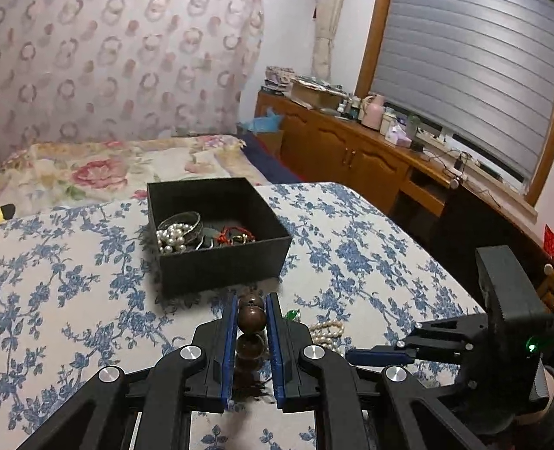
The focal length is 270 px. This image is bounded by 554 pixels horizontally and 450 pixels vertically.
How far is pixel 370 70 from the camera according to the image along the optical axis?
174.5 cm

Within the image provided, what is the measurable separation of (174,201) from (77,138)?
193.0 cm

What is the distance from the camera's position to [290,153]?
6.545 ft

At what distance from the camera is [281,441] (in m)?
0.149

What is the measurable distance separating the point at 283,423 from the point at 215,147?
1.346m

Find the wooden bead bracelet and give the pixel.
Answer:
(251, 318)

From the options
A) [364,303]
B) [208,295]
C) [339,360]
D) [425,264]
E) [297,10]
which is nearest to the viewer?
[339,360]

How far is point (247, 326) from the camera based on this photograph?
10.5 centimetres

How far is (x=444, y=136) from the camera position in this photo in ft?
4.836

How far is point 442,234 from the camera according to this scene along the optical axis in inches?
30.62

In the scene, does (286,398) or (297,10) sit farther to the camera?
(297,10)

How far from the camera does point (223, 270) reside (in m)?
0.243

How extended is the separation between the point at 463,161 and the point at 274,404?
1.679m

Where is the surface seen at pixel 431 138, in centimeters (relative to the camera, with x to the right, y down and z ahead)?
(103.6, -57.6, 149.2)

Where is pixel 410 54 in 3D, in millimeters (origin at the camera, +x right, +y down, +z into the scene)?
(994, -1230, 1469)

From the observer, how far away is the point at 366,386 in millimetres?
68

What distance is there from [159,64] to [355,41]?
1.552m

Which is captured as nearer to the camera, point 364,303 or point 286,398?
point 286,398

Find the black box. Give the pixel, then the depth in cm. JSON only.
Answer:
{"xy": [218, 234], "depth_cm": 28.5}
